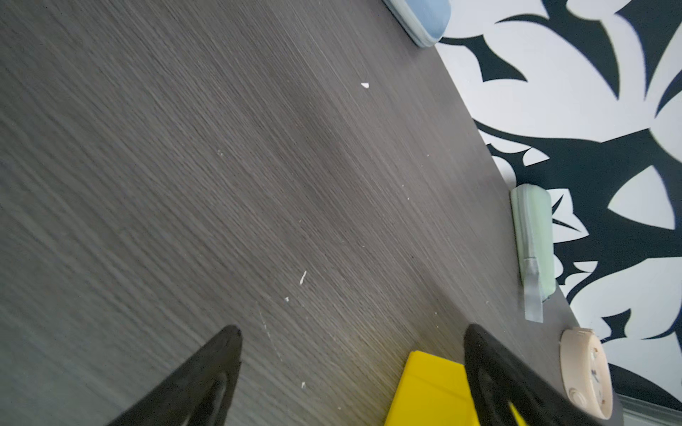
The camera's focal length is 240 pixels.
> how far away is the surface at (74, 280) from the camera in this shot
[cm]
11.4
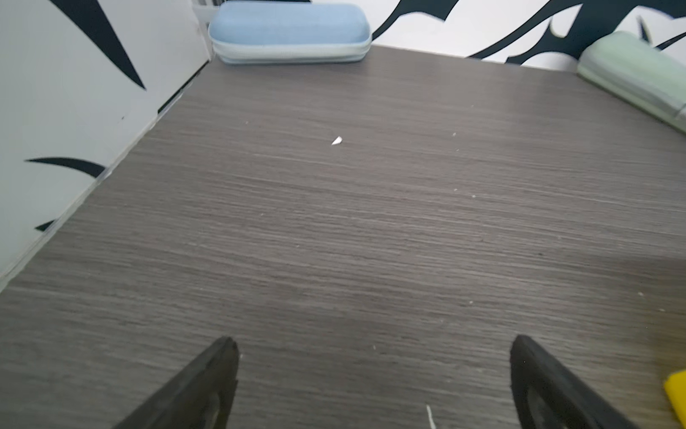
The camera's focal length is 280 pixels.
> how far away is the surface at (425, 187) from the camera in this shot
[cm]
22.8
